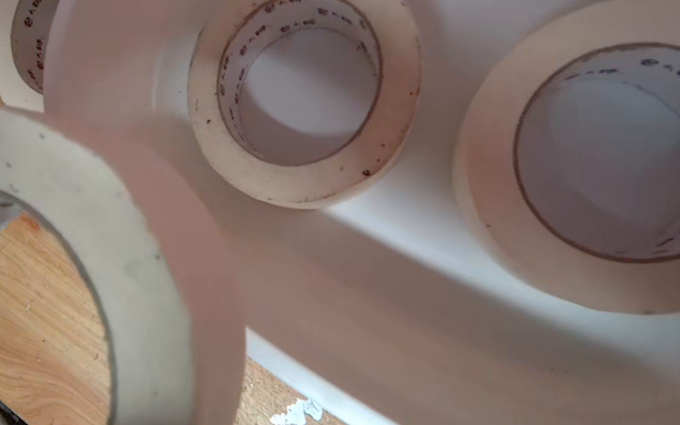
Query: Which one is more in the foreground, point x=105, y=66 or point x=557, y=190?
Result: Point x=105, y=66
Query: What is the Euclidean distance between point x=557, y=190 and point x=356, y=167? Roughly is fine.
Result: 10 cm
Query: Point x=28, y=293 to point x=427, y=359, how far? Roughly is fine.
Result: 25 cm
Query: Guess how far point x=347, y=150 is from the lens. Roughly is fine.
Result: 22 cm
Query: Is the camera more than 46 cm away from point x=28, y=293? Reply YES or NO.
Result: NO
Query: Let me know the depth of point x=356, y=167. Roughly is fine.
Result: 22 cm
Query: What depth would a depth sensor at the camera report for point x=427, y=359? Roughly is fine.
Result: 23 cm
